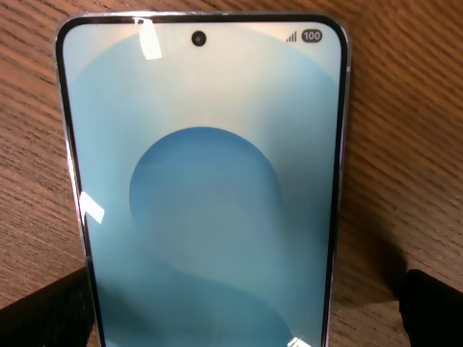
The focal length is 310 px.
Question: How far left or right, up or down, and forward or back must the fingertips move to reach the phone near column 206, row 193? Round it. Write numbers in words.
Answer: left: one centimetre, then up: three centimetres, then forward: zero centimetres

